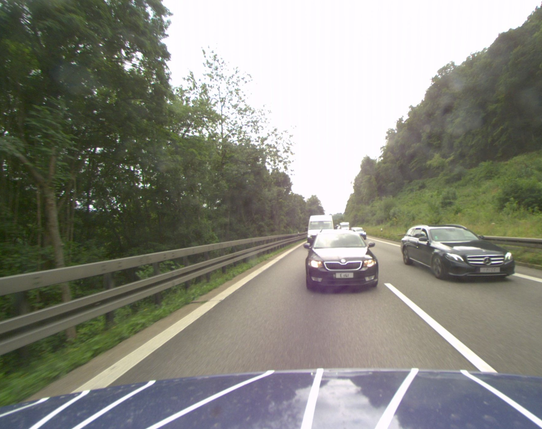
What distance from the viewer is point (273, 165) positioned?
26.6m

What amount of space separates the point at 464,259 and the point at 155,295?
822 cm

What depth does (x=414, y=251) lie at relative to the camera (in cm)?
885

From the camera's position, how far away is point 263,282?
28.8 feet

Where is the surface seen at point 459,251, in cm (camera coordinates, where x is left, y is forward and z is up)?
(-580, 763, -110)

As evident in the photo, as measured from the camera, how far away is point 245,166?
25.2 metres

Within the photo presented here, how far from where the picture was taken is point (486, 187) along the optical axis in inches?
1879

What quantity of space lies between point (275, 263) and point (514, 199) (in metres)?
26.5

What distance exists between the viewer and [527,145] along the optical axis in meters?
68.7

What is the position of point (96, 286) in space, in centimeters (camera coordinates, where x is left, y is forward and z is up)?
(251, 467, -109)

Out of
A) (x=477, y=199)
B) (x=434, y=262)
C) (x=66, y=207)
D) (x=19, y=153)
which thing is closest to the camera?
(x=19, y=153)

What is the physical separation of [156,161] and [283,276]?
8.27 meters

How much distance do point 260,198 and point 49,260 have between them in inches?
937

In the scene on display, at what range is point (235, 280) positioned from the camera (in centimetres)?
948

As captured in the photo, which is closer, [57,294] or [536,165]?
[57,294]

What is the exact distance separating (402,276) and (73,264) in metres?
11.0

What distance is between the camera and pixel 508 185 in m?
29.3

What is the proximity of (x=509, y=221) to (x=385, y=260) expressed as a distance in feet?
45.4

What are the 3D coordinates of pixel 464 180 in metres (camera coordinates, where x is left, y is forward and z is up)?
(-53.60, 69.39, 9.59)

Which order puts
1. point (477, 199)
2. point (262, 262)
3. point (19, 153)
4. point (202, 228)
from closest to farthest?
1. point (19, 153)
2. point (262, 262)
3. point (202, 228)
4. point (477, 199)

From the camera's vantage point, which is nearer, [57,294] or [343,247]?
[57,294]

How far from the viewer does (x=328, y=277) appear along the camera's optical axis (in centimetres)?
605

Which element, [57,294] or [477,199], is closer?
[57,294]
